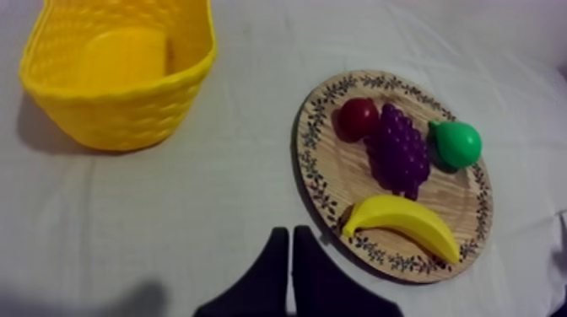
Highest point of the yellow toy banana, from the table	4.1 centimeters
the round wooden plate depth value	38.0 centimeters
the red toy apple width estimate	5.2 centimeters
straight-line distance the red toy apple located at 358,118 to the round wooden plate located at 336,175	7.7 centimeters
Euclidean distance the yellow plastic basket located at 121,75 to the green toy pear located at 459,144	46.2 centimeters
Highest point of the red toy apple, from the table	4.5 centimeters
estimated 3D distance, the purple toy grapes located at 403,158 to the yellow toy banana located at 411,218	7.2 centimeters
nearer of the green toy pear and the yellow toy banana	the yellow toy banana
